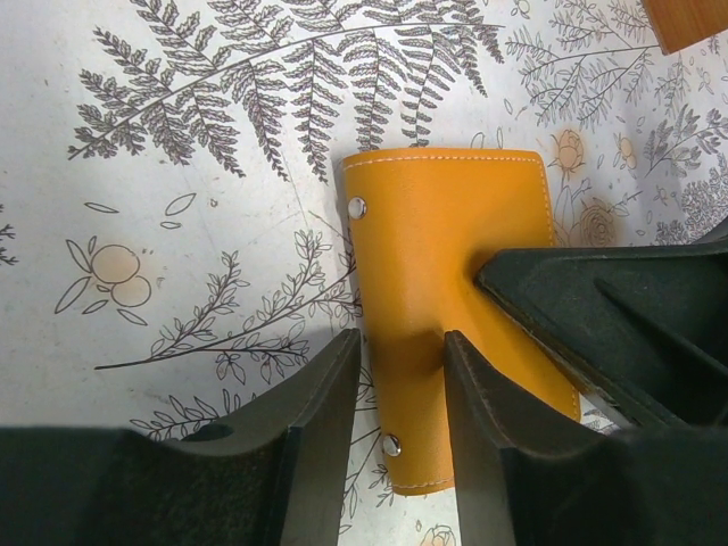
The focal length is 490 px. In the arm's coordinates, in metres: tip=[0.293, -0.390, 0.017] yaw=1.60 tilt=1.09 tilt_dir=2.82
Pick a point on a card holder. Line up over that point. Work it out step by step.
Card holder: at (448, 205)
Spot straight below the gripper: (402, 339)
Offset right in the image ≈ 0.012 m
Offset up in the image ≈ 0.042 m
Image right, in the arm's axes = (cos(yaw), sin(yaw)) = (cos(1.60), sin(1.60)) = (-0.029, 1.000)
Image up, in the arm's axes = (-sin(yaw), cos(yaw)) = (-1.000, -0.029)
Move = offset right · image right + offset up · image up = 0.012 · (-0.029, 1.000) + 0.042 · (-1.000, -0.029) = (-0.042, 0.011) m
Goal = tip + move = (0.293, -0.390) + (-0.042, 0.011) = (0.251, -0.379) m
Distance to move = √((-0.042)² + 0.011²) = 0.043 m
Lined up before moving (within 0.02 m)? 0.043 ≥ 0.02, so no
